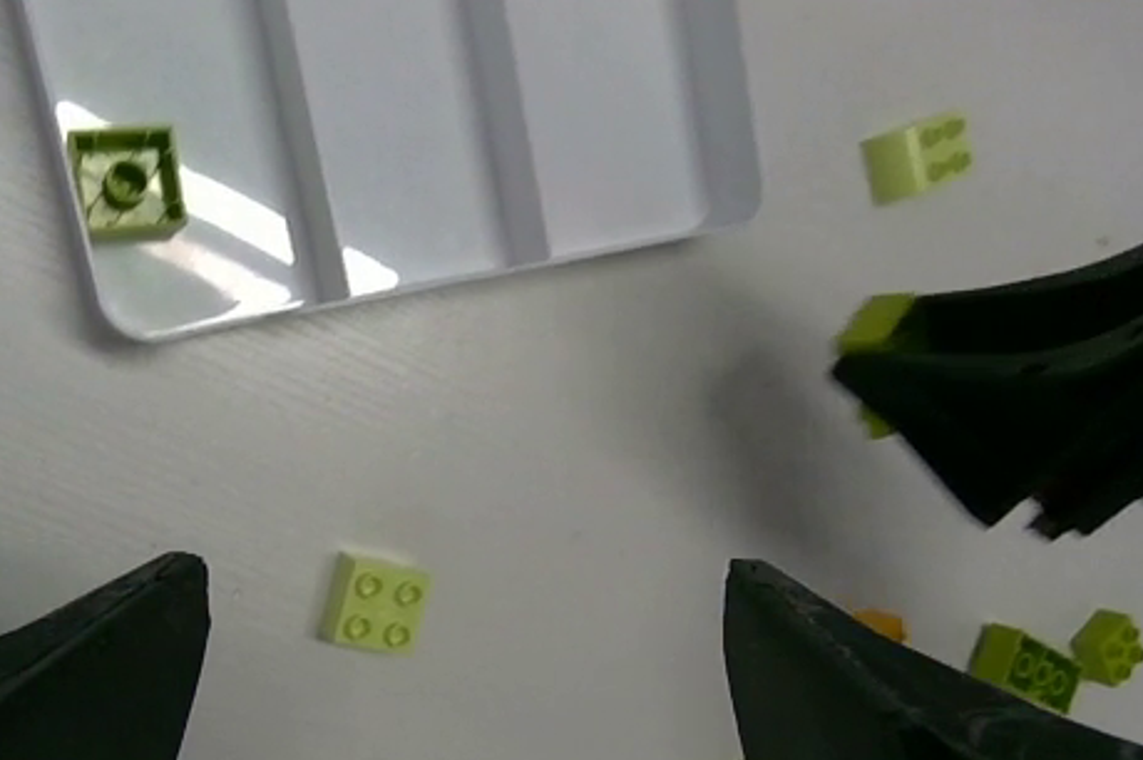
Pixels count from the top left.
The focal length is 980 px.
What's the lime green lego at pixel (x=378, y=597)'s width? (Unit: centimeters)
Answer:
The lime green lego at pixel (x=378, y=597): about 3.5 cm.
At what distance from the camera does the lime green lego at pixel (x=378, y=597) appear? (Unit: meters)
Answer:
It's 0.365 m away.
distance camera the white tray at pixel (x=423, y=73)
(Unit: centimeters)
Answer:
36.9 cm.
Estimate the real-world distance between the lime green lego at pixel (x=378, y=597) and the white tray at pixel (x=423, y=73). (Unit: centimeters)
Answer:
19.9 cm
